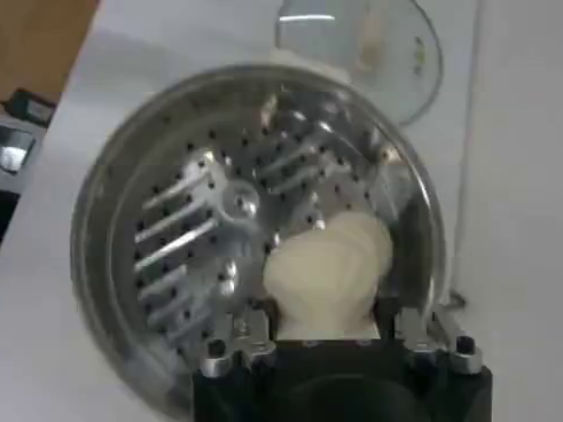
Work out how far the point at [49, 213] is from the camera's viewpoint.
Roughly 49.5 cm.
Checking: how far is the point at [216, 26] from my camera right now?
Roughly 58.8 cm.
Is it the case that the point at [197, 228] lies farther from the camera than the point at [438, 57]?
No.
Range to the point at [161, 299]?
Roughly 34.1 cm.
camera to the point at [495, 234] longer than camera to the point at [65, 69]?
No.
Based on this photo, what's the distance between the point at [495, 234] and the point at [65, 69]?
Roughly 137.0 cm.
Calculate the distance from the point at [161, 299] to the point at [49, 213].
Roughly 25.4 cm.
